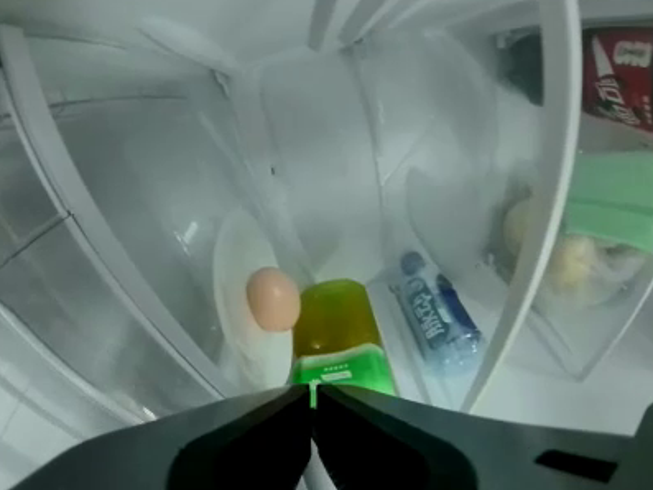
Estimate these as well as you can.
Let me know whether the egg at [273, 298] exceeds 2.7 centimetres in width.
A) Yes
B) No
A
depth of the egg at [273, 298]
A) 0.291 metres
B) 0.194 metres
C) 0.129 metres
B
